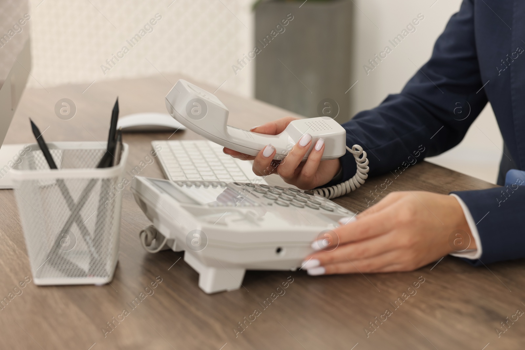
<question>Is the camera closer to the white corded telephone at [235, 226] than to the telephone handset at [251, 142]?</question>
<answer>Yes.</answer>
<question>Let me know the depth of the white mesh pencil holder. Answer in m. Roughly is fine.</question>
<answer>0.59 m.</answer>
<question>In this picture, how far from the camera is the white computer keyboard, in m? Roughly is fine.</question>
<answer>0.86 m.</answer>
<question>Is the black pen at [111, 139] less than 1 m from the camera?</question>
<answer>Yes.</answer>
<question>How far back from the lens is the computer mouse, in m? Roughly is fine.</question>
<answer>1.00 m.</answer>
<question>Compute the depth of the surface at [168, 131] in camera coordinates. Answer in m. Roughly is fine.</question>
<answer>1.03 m.</answer>
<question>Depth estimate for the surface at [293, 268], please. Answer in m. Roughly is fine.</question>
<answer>0.62 m.</answer>
